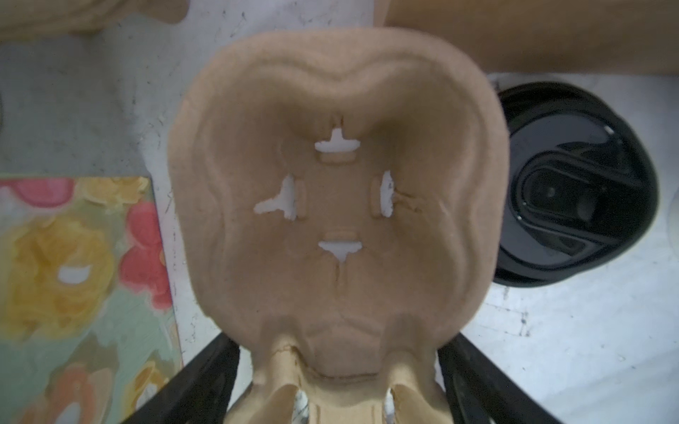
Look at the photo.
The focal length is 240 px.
If you measured straight from the point at (288, 200) to the point at (113, 142) with a ruler, what would you get (centimeters)?
About 9.5 cm
If you measured straight from the point at (80, 118) to the point at (91, 98) with a ruler, what would you get (centimeters)?
About 1.1 cm
If you measured straight from the point at (528, 365) to the point at (169, 302) with a ruler, what would you get (centimeters)?
About 20.0 cm
How far away from the viewer does the point at (91, 98) sit (centimeters)?
About 12.1 cm
Say whether the point at (169, 302) sits closer to the lens than the point at (119, 252) does.
Nope
Less than 20 cm between the lens and the point at (80, 118)?
Yep
is the point at (113, 142) further away than 5 cm from cam
Yep
What is the depth value of the point at (528, 365) (centimeters)?
About 13.0 cm
